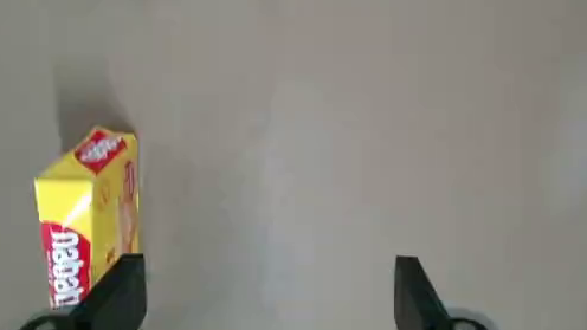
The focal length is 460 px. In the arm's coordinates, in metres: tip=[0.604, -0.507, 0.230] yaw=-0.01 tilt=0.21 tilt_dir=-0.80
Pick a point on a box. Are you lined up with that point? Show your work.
Box: at (88, 217)
Going straight down, the gripper lands at: (248, 102)
Error right in the picture ≈ -0.107 m
Error up in the picture ≈ -0.048 m
Picture right, in the arm's axes = (cos(yaw), sin(yaw)) = (cos(-0.01), sin(-0.01)) = (1.000, -0.010)
Picture up, in the arm's axes = (-sin(yaw), cos(yaw)) = (0.010, 1.000)
Move = error right × picture right + error up × picture up = -0.107 × (1.000, -0.010) + (-0.048) × (0.010, 1.000) = (-0.107, -0.047) m
New position = tip + move = (0.604, -0.507) + (-0.107, -0.047) = (0.497, -0.554) m
Length of the move = √((-0.107)² + (-0.047)²) = 0.117 m
Lined up (within 0.02 m)? 0.117 ≥ 0.02, so no
